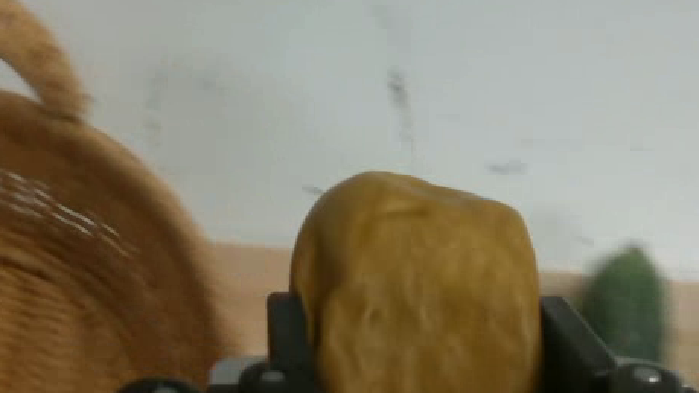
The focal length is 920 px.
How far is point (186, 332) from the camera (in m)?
0.34
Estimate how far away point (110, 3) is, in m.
0.45
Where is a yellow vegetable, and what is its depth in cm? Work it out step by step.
Position in the image: (414, 277)
Edges: (309, 327), (539, 327)
Size in the image = 539 - 309 = 230 px
True size: about 4.0 cm
Distance from the camera = focal length * true size / size in the image = 920 * 4.0 / 230 = 16.0 cm
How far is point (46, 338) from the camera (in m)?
0.38
